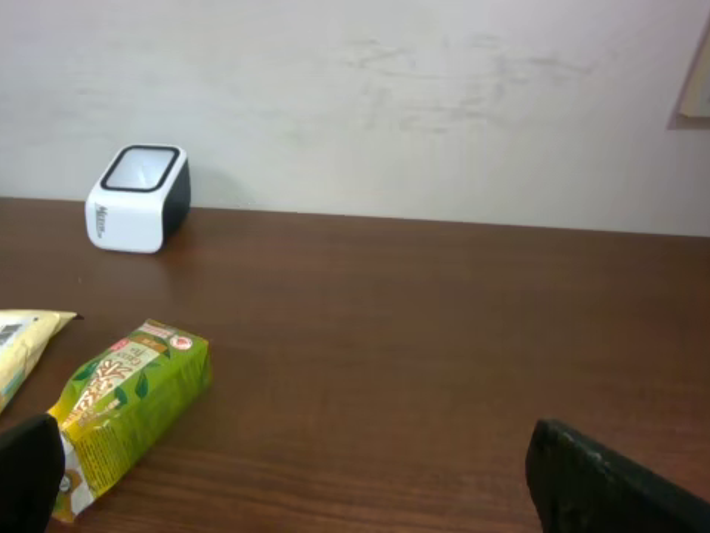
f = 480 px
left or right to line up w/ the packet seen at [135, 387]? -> left
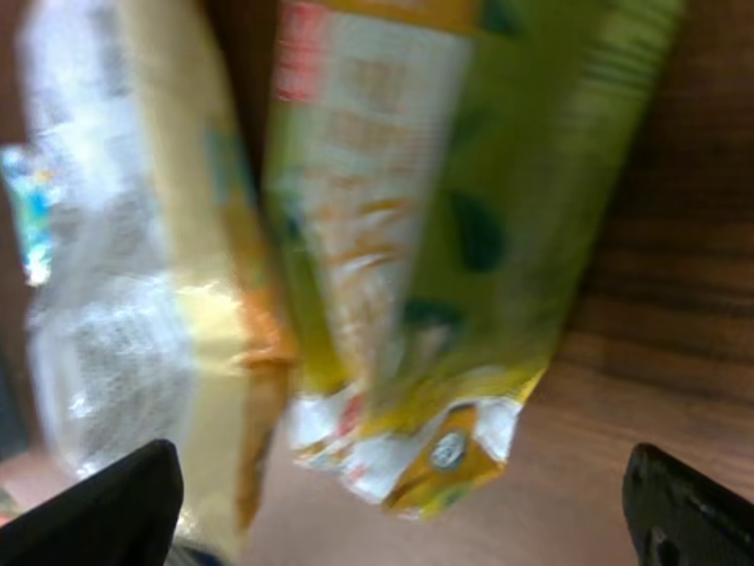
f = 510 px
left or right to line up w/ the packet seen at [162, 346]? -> left
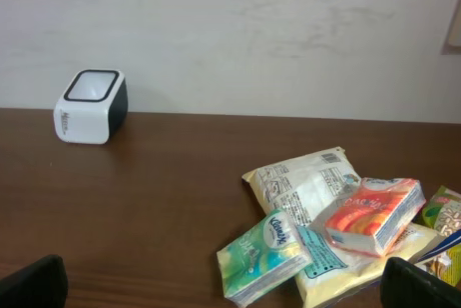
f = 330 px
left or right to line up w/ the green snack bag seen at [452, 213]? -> right
